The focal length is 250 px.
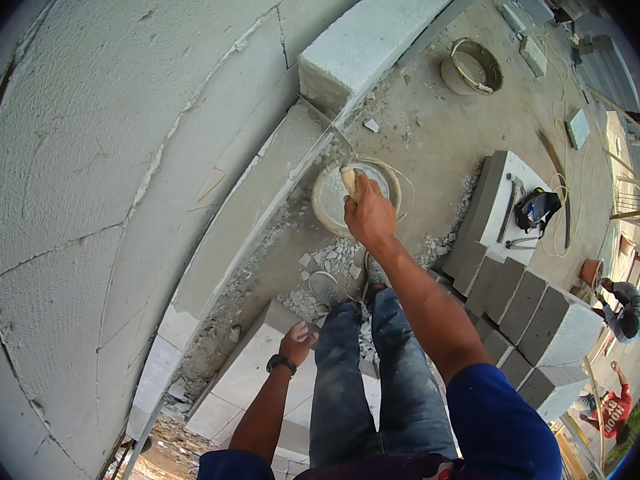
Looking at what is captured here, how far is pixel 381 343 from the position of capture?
72.1cm

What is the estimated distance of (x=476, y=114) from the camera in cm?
86.9

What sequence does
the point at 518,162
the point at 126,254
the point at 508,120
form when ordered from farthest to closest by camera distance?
the point at 508,120
the point at 518,162
the point at 126,254

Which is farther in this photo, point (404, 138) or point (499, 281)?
point (404, 138)

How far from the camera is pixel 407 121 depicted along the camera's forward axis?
2.897 ft

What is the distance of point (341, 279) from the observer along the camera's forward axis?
3.408 feet

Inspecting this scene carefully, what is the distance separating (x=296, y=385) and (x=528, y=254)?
126.9 centimetres

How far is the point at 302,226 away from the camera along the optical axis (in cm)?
98.0

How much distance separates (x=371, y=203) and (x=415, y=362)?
17.78 inches

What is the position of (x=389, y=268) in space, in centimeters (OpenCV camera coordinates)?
(11.2, 4.5, 38.2)

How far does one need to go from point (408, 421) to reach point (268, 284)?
79.3 cm

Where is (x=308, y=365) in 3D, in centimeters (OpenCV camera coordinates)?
(-4.8, 56.7, 100.7)

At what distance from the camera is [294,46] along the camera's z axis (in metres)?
0.312

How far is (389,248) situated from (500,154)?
83.0cm

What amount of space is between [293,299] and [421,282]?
0.767m

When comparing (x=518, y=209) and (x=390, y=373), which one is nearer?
(x=390, y=373)

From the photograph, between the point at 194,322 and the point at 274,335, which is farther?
the point at 274,335

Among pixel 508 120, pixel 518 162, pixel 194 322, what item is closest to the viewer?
pixel 194 322

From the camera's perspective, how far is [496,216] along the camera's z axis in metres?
0.793

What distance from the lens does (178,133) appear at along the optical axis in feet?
0.731

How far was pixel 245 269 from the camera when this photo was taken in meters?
1.006

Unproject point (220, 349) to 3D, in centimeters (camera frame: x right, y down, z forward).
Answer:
(-52.6, 58.4, 114.0)

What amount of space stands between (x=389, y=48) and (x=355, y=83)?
0.089 metres
